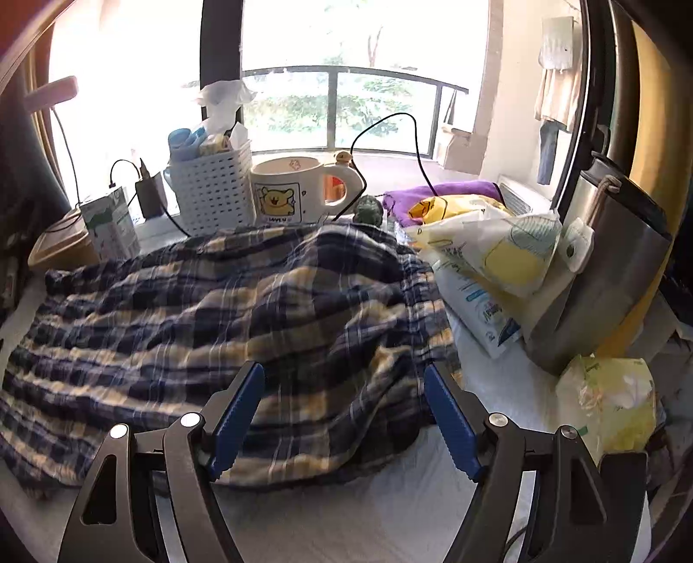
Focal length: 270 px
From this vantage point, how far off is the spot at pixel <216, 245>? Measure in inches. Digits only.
8.5
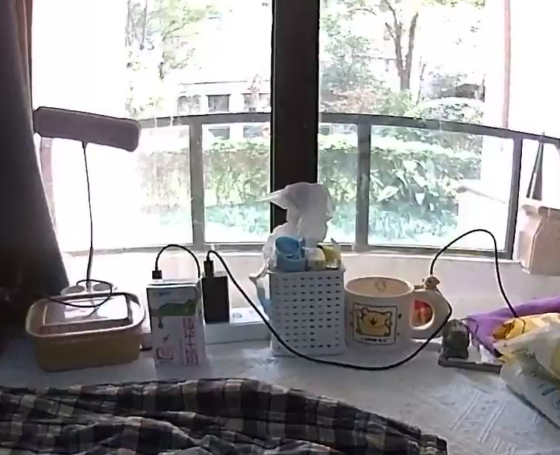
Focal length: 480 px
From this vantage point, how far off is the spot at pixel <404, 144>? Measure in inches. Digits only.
82.2
